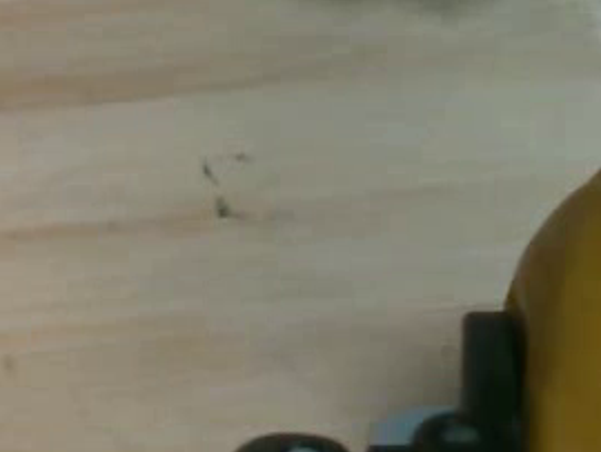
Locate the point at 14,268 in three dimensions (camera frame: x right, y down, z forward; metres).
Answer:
(-0.053, 0.008, 0.265)

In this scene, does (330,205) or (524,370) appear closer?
(524,370)

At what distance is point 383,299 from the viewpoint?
0.831ft

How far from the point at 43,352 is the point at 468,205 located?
0.084m

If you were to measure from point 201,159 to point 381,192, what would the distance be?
35 millimetres

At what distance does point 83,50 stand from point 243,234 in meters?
0.049

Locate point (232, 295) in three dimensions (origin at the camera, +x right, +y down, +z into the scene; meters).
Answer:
(-0.013, 0.013, 0.258)

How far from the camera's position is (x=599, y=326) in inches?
6.00

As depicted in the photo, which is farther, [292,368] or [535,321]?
[292,368]

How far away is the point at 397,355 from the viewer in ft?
0.826

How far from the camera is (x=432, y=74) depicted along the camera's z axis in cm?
25.8

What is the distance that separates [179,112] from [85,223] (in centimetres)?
2.7

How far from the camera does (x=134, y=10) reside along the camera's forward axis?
0.269 metres

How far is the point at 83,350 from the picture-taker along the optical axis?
0.261 m

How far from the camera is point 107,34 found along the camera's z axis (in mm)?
269

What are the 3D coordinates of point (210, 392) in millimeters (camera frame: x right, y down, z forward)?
(-16, 31, 256)

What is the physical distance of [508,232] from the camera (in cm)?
25.1

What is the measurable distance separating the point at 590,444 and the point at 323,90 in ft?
0.410

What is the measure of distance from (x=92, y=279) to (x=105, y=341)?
12 mm

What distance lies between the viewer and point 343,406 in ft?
0.826

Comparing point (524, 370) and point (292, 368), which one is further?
point (292, 368)
